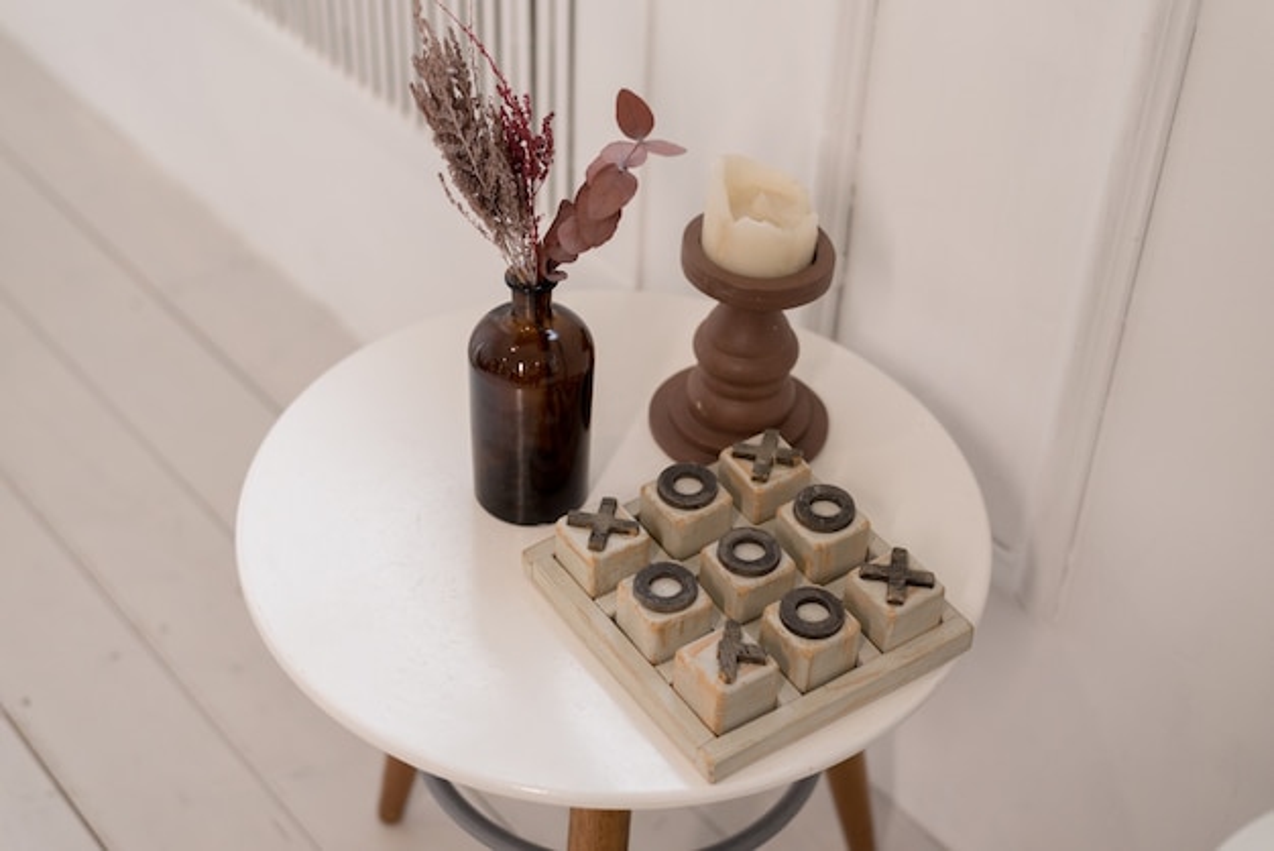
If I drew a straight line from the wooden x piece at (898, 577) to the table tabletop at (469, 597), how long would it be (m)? 0.25 m
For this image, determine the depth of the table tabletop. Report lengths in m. 1.39 m
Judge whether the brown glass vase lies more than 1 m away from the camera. Yes
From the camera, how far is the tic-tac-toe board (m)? 1.31 m
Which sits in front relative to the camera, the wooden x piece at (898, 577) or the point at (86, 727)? The wooden x piece at (898, 577)
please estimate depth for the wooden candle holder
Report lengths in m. 1.45 m
